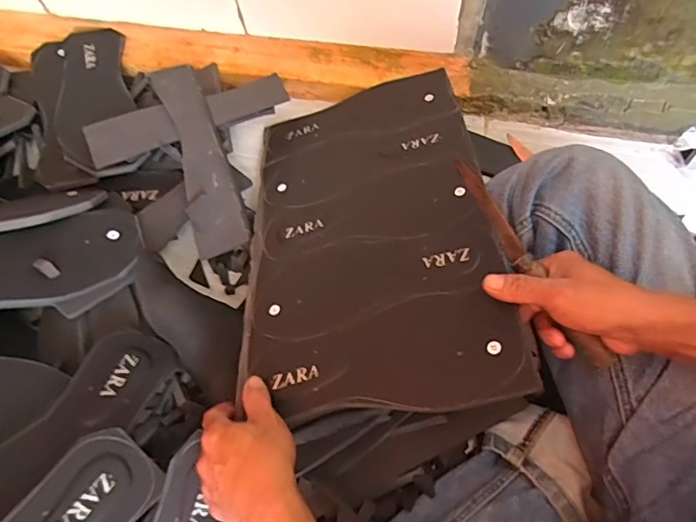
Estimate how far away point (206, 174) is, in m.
0.609
